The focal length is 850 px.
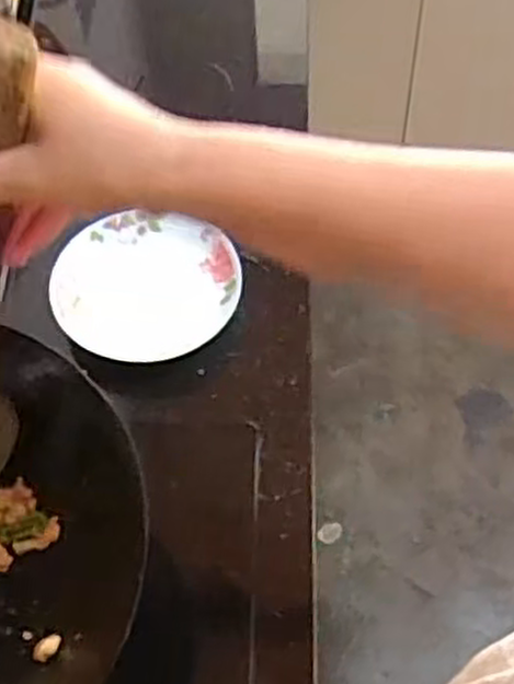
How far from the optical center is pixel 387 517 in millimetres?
1524

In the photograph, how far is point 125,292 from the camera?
32.33 inches

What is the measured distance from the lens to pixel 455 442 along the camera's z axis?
1597 millimetres

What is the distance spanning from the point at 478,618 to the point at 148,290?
951mm

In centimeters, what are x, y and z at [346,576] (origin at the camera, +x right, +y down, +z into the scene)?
(16.0, 41.6, 146.1)

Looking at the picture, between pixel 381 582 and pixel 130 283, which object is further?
pixel 381 582

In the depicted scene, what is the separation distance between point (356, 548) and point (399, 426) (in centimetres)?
26.2

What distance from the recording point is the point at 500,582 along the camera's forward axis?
147.8 centimetres

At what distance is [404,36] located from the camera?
1.555 meters

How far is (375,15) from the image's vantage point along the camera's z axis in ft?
4.932

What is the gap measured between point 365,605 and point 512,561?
28.7 cm

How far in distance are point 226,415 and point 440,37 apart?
104.5 cm

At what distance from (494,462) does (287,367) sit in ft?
2.974

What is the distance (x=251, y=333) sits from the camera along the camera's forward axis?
32.58 inches

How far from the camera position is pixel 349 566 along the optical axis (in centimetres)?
147.1

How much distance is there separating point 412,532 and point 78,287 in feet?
3.026

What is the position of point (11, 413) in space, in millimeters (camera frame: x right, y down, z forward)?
(-180, 54, 628)

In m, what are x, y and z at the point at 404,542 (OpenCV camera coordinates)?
(0.270, 0.366, 1.506)

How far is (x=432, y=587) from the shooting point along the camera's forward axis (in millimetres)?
1467

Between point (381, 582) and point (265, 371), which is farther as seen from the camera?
point (381, 582)
